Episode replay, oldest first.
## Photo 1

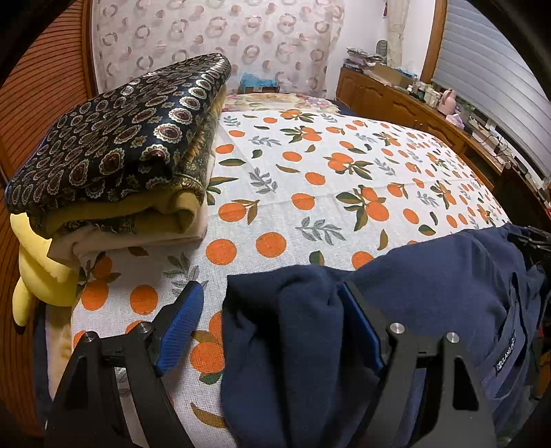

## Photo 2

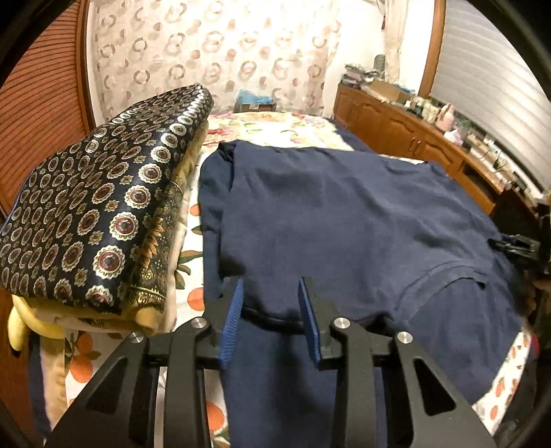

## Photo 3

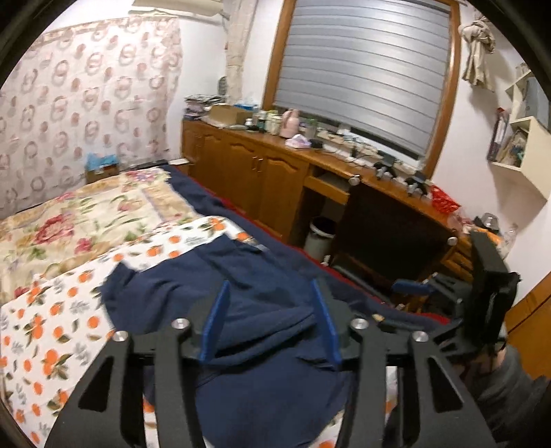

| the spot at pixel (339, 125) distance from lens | 132 centimetres |
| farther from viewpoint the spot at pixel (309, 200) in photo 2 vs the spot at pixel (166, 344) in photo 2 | The spot at pixel (309, 200) in photo 2 |
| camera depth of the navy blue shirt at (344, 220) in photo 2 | 17 centimetres |
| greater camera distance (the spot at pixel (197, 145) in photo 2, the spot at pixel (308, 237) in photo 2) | The spot at pixel (197, 145) in photo 2 |
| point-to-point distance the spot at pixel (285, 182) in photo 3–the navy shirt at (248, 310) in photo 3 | 111 centimetres |
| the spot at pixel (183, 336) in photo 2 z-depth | 7 centimetres |
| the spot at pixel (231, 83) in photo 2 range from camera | 148 centimetres |
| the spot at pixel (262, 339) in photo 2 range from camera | 12 centimetres |
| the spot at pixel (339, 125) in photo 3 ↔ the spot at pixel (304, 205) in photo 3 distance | 64 centimetres |
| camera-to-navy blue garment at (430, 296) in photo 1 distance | 11 centimetres |
